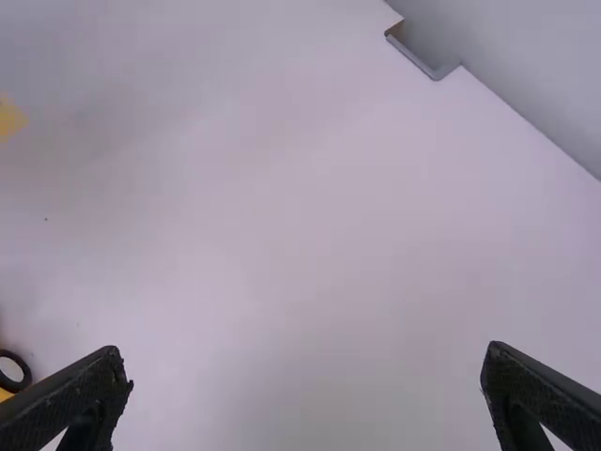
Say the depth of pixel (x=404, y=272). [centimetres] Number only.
24.0
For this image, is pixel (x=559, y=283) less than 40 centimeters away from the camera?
Yep.
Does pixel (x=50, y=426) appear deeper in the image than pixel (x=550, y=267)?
Nope.
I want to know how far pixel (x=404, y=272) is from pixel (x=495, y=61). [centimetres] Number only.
19.9
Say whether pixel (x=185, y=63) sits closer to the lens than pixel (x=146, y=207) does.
Nope.
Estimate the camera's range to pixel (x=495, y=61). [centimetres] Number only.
30.0
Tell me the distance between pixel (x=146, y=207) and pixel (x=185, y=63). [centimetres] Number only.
12.5
